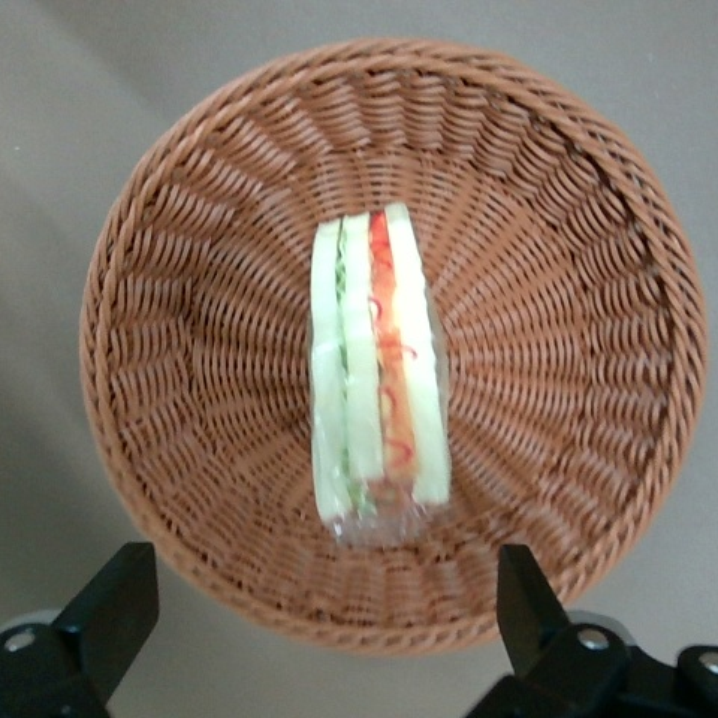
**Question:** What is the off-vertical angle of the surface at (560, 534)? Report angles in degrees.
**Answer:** 34°

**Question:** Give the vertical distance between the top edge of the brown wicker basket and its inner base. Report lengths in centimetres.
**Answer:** 4.2 cm

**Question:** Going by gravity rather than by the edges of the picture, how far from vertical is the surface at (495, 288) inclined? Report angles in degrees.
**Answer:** 86°

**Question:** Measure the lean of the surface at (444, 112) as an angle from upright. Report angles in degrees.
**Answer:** 30°

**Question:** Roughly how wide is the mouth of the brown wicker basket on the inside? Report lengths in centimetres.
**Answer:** 27.5 cm

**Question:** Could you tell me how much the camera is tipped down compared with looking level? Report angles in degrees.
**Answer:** 80°

